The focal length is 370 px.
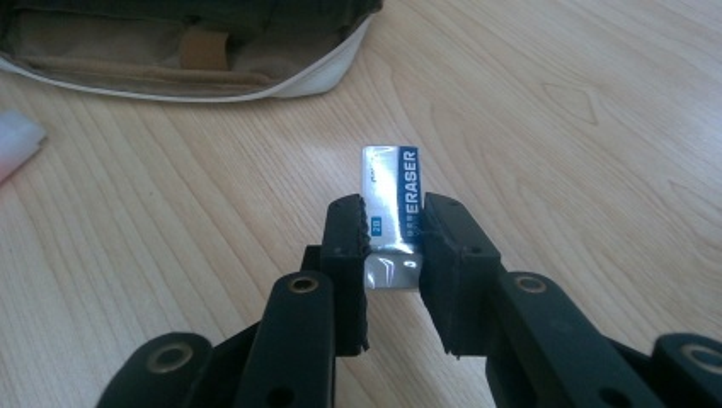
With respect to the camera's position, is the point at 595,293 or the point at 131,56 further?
the point at 131,56

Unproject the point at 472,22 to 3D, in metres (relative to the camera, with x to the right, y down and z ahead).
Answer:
(0.060, -0.097, 0.198)

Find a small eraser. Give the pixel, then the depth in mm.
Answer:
[394, 199], 90 mm

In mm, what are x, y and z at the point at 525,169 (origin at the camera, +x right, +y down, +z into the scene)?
(71, -15, 160)

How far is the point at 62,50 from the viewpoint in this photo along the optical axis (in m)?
0.20

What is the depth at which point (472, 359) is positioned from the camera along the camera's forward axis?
0.425 ft

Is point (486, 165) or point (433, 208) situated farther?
point (486, 165)

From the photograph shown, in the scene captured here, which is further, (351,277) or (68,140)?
(68,140)

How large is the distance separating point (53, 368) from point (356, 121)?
155 millimetres

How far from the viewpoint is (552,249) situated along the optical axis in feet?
0.47

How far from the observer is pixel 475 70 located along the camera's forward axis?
18.4 centimetres

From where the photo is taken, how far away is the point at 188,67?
18.1cm

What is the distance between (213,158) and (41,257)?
81mm

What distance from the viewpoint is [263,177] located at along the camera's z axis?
16.5cm

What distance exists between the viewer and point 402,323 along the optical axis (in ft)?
0.45

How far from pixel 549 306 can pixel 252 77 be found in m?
0.16

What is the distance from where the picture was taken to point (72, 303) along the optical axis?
0.480ft
